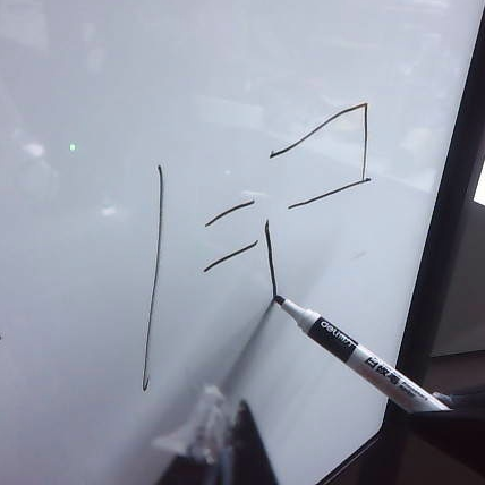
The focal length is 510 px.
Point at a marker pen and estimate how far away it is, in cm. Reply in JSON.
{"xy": [408, 394], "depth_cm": 29.1}
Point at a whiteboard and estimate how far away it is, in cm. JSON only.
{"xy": [76, 68], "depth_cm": 18.9}
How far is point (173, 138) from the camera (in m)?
0.23
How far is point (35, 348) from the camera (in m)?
0.22
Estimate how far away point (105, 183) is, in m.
0.21
